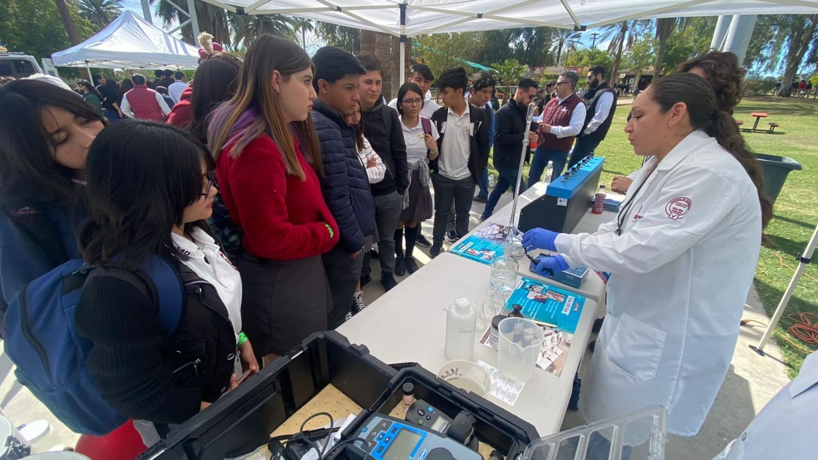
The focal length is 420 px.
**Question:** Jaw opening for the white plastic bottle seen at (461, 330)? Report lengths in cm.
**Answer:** about 7.9 cm

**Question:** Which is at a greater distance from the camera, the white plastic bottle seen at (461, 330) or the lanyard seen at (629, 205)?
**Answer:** the lanyard

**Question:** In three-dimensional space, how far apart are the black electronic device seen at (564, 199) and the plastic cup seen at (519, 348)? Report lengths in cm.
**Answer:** about 77.1 cm

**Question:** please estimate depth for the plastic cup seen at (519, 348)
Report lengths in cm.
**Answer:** about 107.2 cm

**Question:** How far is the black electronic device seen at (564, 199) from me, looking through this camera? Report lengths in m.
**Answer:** about 1.629 m

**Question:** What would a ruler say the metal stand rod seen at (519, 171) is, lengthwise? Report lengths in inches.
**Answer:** about 21.7 in

